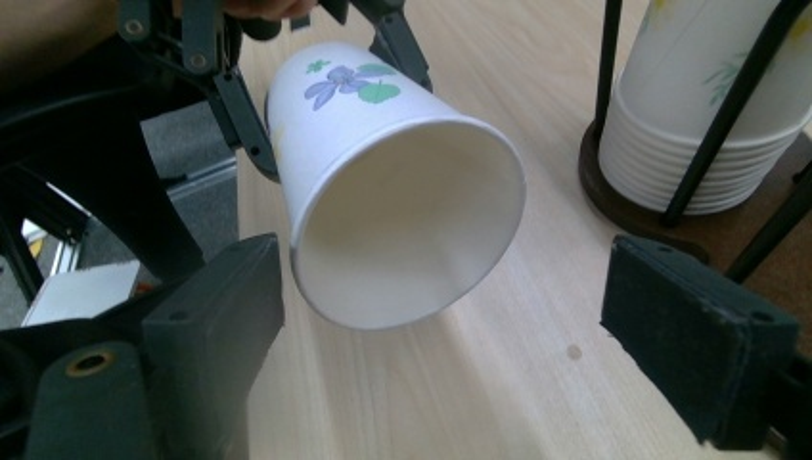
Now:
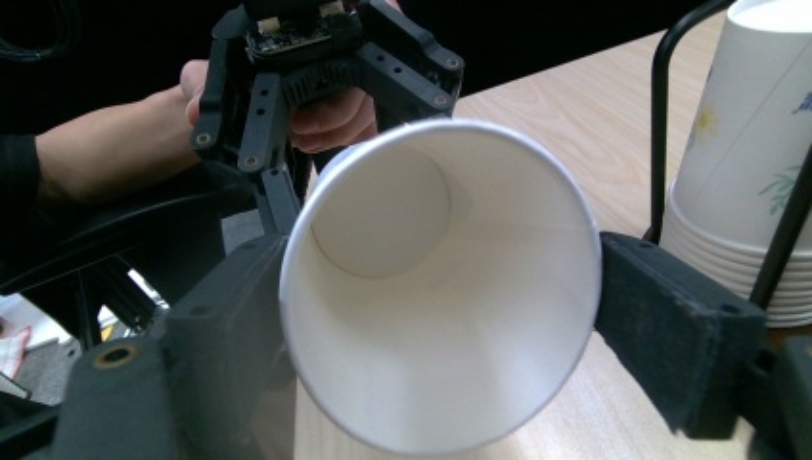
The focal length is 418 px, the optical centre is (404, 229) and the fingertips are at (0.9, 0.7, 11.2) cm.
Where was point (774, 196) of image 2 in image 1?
[717, 86]
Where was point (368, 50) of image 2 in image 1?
out of view
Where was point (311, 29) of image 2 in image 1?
out of view
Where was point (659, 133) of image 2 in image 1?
[613, 17]
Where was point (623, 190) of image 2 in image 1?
[571, 81]
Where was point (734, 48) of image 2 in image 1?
out of view
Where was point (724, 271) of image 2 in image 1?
[658, 163]
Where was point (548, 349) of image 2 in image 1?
[487, 251]
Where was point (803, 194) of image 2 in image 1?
[745, 82]
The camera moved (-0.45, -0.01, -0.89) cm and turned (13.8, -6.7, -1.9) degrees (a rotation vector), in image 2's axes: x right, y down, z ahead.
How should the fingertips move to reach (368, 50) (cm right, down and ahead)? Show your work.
Same point in image 1: out of view, so can't triangulate
Depth ≈ 17.6 cm
Right of the camera = (x − centre x) × depth ÷ focal length = (368 − 404) × 17.6 ÷ 418 = -1.5 cm
Down from the camera = (y − centre y) × depth ÷ focal length = (50 − 229) × 17.6 ÷ 418 = -7.5 cm
From the fingertips = (right, down, depth) − fingertips = (-1.5, -7.5, 17.6) − (0.9, 0.7, 11.2) = (-2.4, -8.2, 6.4) cm
Between the fingers? no
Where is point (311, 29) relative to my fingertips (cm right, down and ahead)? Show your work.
Same point in image 1: out of view, so can't triangulate
Depth ≈ 17.5 cm
Right of the camera = (x − centre x) × depth ÷ focal length = (311 − 404) × 17.5 ÷ 418 = -3.9 cm
Down from the camera = (y − centre y) × depth ÷ focal length = (29 − 229) × 17.5 ÷ 418 = -8.4 cm
From the fingertips = (right, down, depth) − fingertips = (-3.9, -8.4, 17.5) − (0.9, 0.7, 11.2) = (-4.8, -9.1, 6.3) cm
Between the fingers? no
